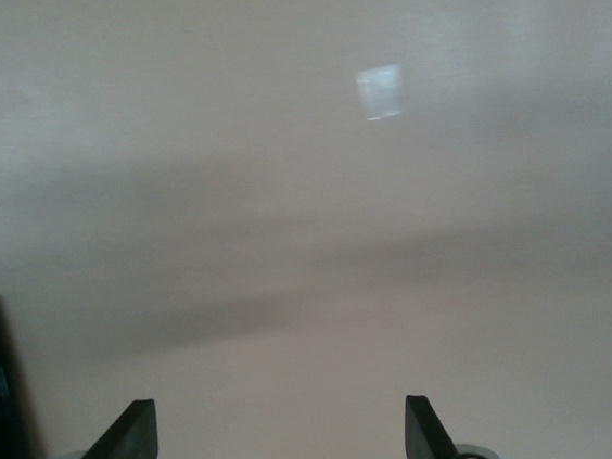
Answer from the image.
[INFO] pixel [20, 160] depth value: 26.4 centimeters.
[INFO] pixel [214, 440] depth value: 32.4 centimeters.
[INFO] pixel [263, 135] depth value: 26.9 centimeters.
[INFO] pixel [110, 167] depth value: 26.9 centimeters.
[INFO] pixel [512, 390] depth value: 32.8 centimeters.
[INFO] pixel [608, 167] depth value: 28.7 centimeters.
